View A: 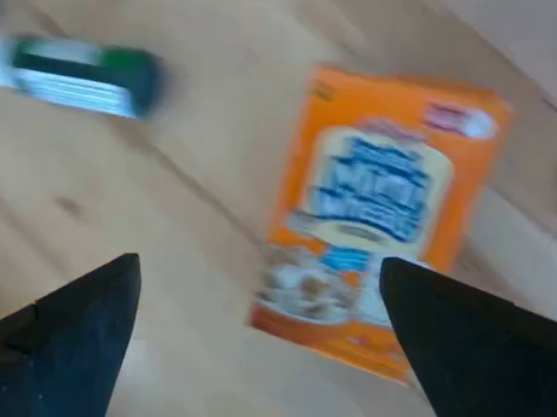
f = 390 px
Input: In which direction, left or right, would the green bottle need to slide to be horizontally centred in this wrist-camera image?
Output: right
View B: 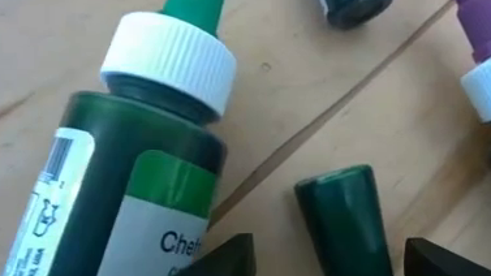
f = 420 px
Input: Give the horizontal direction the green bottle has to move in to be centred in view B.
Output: right
